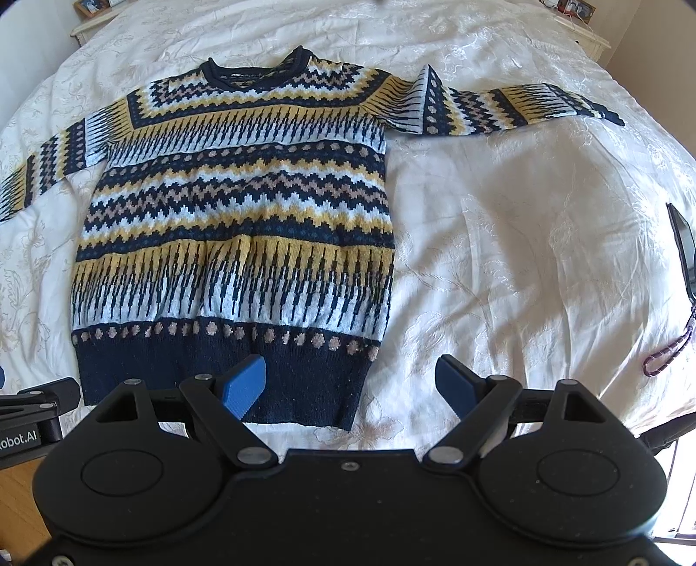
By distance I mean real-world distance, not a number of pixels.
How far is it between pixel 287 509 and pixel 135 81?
68.0cm

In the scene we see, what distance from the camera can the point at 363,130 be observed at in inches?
14.46

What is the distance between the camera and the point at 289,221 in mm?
304

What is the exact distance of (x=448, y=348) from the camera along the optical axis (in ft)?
0.934

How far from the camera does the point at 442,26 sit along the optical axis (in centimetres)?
55.0

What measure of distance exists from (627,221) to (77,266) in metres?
0.622

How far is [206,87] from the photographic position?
405 millimetres

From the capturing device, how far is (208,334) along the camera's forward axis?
266mm

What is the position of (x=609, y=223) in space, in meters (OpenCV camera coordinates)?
(0.271, -0.066, 0.259)

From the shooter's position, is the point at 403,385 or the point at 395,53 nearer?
the point at 403,385

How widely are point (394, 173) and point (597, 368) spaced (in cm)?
30.7

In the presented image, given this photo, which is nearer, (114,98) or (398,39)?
(114,98)

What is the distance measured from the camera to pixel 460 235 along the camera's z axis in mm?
320

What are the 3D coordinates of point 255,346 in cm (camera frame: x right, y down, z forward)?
(-8.3, 5.2, 26.9)

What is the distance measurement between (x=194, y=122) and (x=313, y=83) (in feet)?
0.595

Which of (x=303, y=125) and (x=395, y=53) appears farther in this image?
(x=395, y=53)

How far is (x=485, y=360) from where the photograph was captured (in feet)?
0.907

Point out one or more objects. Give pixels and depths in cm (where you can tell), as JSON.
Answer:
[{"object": "knitted sweater", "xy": [235, 217], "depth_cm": 31.7}, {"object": "cream floral bedspread", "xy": [522, 244], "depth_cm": 30.4}, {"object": "purple cord", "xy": [658, 355]}]
